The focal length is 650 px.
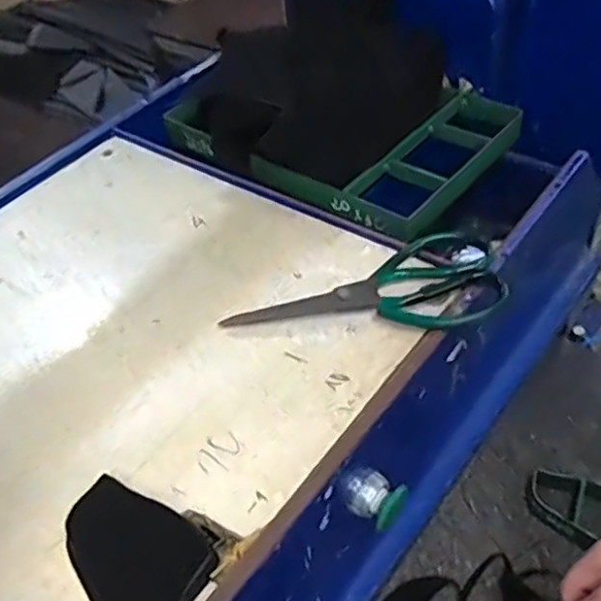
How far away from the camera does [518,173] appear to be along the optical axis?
0.782 m

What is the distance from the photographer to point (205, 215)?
1.977ft

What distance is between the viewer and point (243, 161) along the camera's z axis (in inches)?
24.90

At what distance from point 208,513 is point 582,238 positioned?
0.582m

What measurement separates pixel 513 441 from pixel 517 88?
394 mm

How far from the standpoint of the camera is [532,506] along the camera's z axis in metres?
0.687

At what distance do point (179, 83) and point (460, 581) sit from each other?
0.622m

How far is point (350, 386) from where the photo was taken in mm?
450

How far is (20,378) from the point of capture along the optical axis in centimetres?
48.6

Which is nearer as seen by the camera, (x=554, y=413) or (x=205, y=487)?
(x=205, y=487)

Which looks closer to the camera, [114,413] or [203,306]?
[114,413]

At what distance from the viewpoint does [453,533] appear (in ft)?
2.222

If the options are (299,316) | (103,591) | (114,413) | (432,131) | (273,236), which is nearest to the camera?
(103,591)

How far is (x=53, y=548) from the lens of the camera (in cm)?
38.4

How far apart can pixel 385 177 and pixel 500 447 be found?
354mm

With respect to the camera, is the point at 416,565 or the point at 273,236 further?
the point at 416,565

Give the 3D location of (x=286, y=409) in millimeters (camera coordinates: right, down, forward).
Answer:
(-9, 76, 442)

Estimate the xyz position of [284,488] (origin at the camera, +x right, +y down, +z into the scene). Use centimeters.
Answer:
(-1.0, 12.0, 40.1)

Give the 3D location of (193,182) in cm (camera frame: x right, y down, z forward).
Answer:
(-10.0, -11.0, 64.1)

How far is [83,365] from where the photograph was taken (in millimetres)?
488

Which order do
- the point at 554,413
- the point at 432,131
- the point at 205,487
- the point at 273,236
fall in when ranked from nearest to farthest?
the point at 205,487 < the point at 273,236 < the point at 432,131 < the point at 554,413

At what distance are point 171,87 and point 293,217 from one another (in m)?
0.271

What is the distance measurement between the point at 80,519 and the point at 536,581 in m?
0.471
